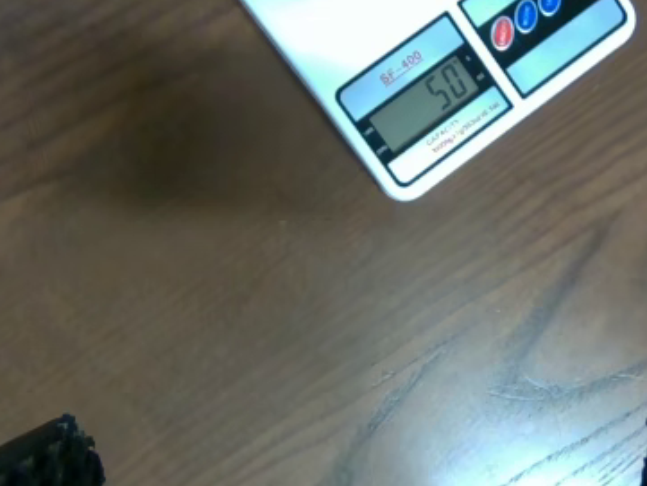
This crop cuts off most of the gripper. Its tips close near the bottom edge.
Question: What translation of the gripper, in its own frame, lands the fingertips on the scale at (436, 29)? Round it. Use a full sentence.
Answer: The gripper should go 3 cm right, 5 cm up and 22 cm forward.

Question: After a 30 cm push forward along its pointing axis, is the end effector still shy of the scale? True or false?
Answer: false

